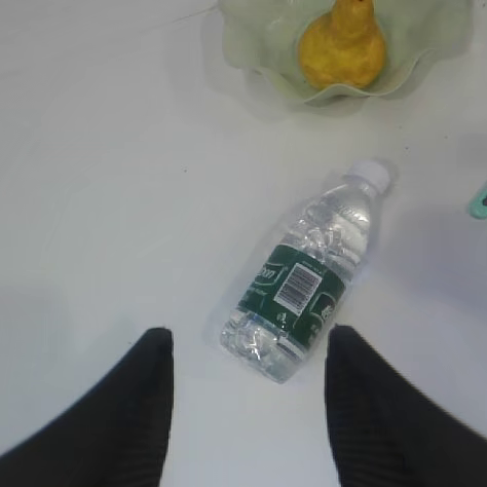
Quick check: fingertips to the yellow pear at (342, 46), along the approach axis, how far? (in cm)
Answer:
It's 34.2 cm.
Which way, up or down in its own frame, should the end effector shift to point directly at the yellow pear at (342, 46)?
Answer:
Move up.
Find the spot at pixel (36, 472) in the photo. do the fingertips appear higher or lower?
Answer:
The fingertips are higher in the photo.
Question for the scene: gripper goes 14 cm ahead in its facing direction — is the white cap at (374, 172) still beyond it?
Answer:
yes
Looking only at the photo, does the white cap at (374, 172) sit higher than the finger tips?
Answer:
Yes.
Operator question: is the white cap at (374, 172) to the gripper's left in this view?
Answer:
no
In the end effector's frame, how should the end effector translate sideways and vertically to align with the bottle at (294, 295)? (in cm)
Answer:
The gripper should go 3.4 cm to the right and 9.1 cm down.
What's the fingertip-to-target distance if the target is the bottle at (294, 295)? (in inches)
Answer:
Distance is 8.8 in.
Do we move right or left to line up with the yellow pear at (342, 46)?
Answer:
Right.
